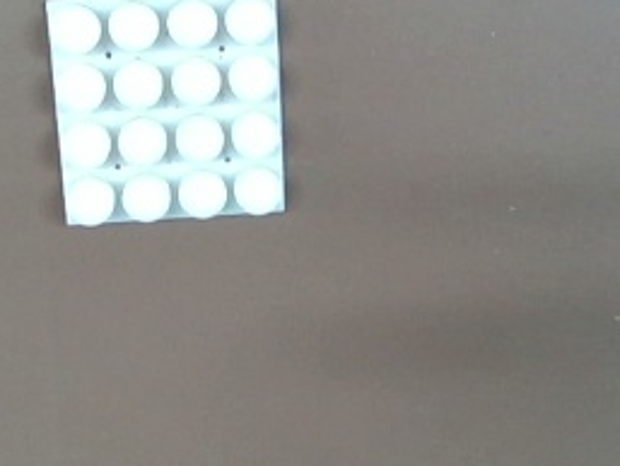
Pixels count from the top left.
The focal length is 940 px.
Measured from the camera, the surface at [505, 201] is 22in away.
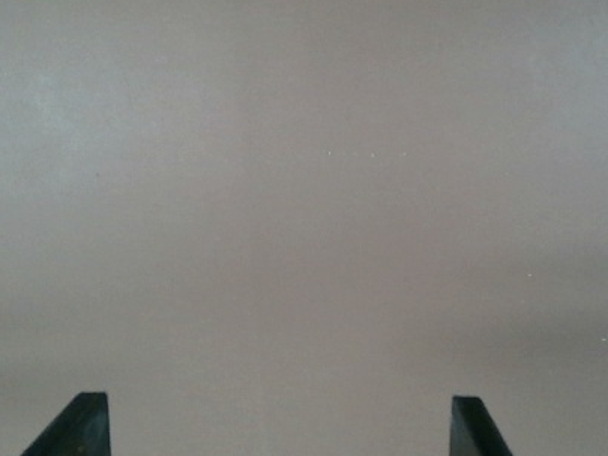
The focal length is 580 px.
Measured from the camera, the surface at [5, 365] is 24in away.
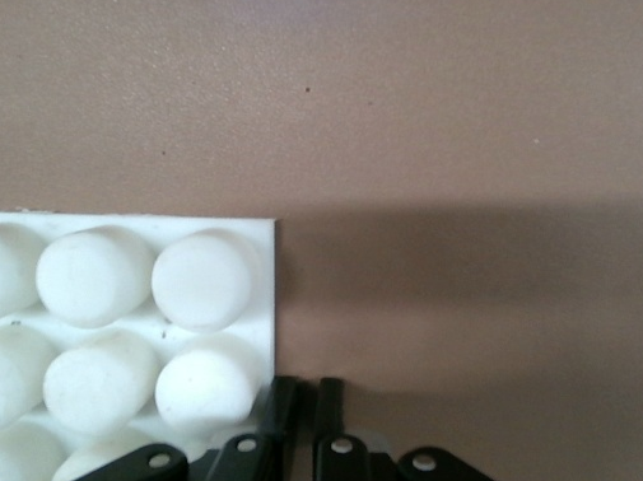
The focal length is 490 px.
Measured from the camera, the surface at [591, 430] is 6in away.
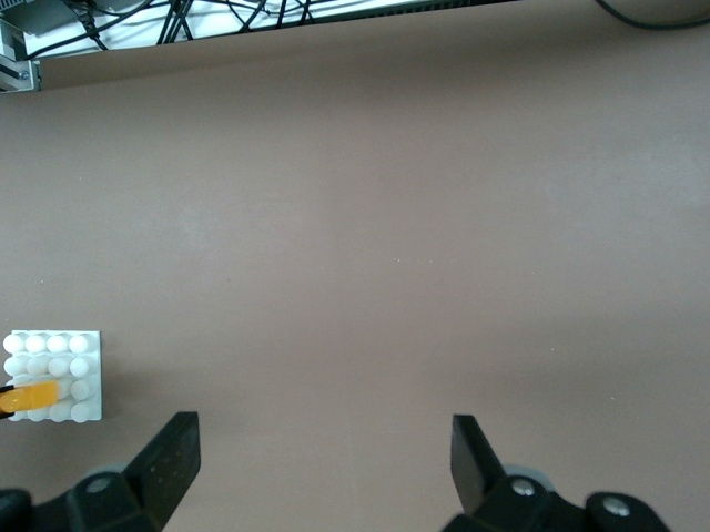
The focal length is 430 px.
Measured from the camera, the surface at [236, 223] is 23in away.
